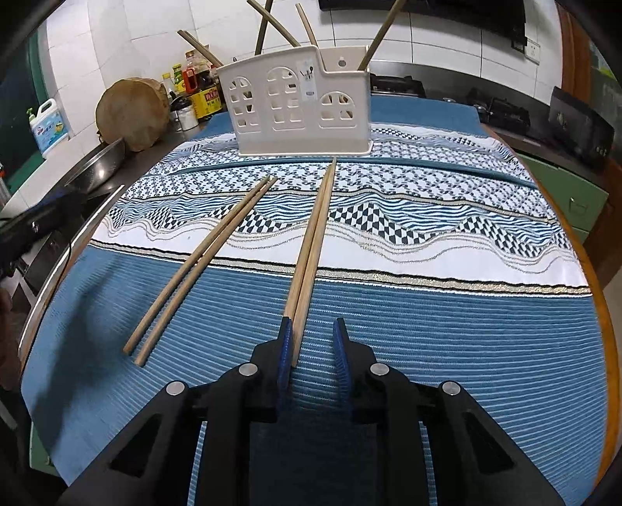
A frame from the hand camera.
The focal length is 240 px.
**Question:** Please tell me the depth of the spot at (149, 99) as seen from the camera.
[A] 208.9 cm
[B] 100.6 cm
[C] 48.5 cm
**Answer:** [C] 48.5 cm

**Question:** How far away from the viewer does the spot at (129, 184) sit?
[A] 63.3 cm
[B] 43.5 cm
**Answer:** [B] 43.5 cm

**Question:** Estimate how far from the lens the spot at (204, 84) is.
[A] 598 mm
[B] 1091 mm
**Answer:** [A] 598 mm

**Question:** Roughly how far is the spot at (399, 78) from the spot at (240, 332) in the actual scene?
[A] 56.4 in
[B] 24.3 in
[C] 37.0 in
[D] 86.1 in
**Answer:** [C] 37.0 in

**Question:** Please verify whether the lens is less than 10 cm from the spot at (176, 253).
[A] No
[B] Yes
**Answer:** [A] No

